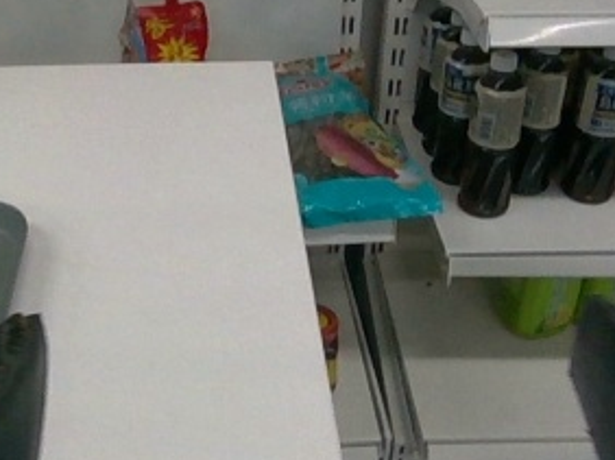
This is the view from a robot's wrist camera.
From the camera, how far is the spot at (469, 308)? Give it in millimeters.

About 1333 mm.

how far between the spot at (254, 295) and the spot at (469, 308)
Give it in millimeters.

874 mm or so.

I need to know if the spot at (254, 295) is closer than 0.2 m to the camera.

nope

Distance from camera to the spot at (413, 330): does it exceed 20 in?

yep

